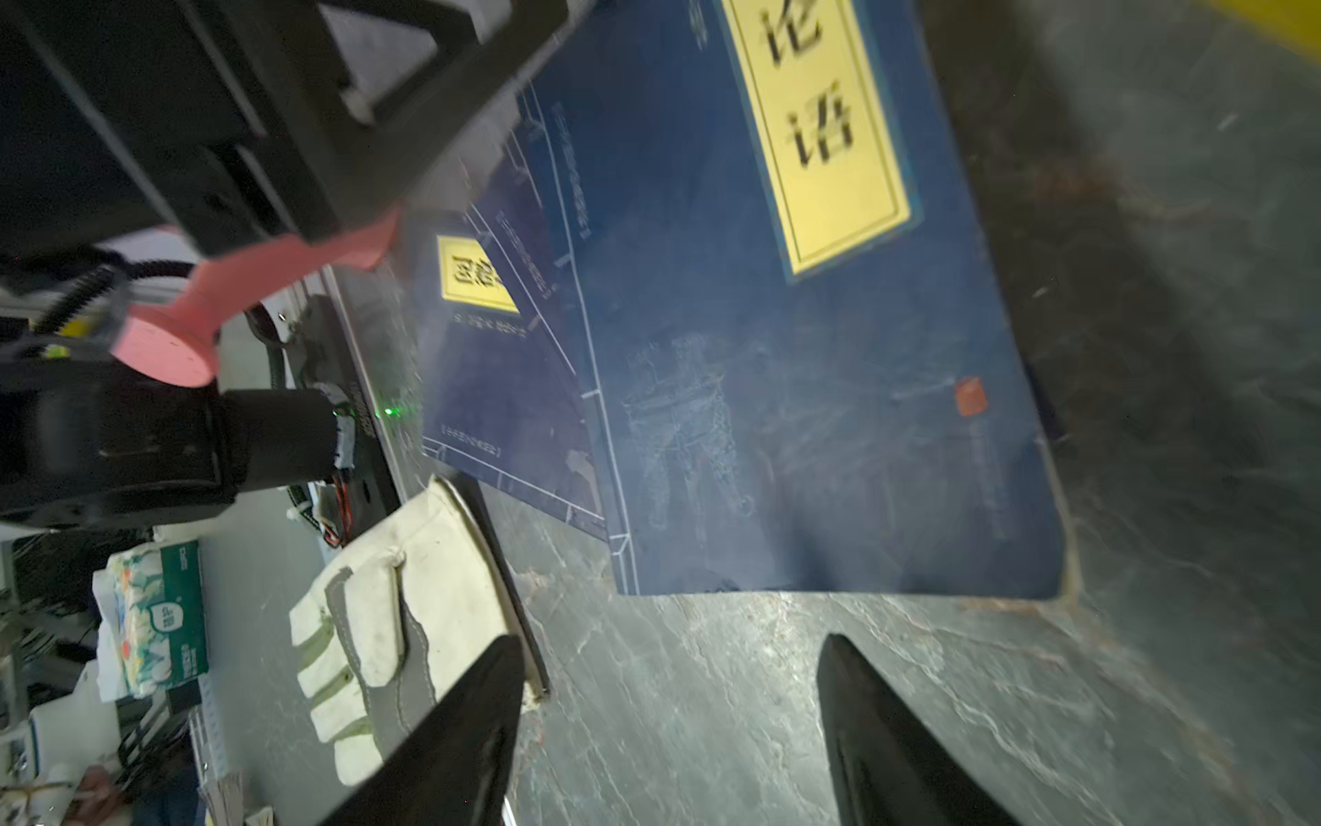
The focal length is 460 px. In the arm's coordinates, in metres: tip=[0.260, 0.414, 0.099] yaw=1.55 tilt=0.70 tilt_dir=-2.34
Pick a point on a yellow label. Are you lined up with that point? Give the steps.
Yellow label: pixel (828, 147)
Spot straight below the gripper: (747, 581)
Offset right in the image ≈ 0.023 m
Offset up in the image ≈ 0.111 m
Image right, in the arm's axes = (cos(yaw), sin(yaw)) = (cos(1.55), sin(1.55)) = (0.021, 1.000)
Image up, in the arm's axes = (-sin(yaw), cos(yaw)) = (-1.000, 0.021)
Move = offset right × image right + offset up × image up = 0.023 × (0.021, 1.000) + 0.111 × (-1.000, 0.021) = (-0.111, 0.025) m
Target = tip + move = (0.260, 0.414) + (-0.111, 0.025) = (0.149, 0.439) m
Length of the move = √((-0.111)² + 0.025²) = 0.114 m
Lined up (within 0.02 m)? 0.114 ≥ 0.02, so no
